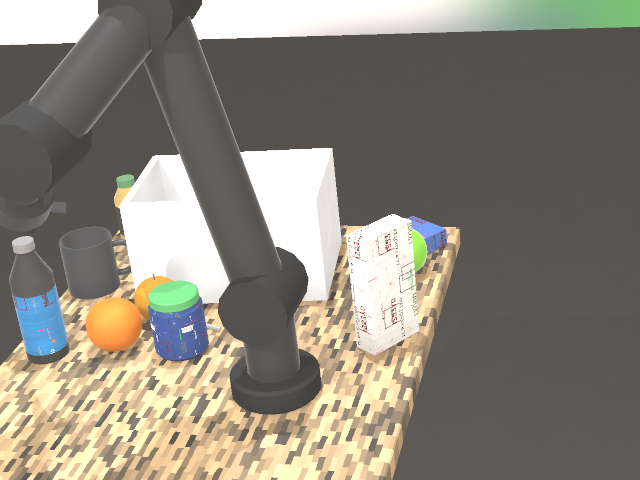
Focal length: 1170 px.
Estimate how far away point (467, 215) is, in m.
4.192
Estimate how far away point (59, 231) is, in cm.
441.9
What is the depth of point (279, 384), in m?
1.520
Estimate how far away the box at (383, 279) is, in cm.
168.1
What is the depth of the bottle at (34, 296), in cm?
173.7
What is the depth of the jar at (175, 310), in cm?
166.7
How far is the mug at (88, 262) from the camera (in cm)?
182.2
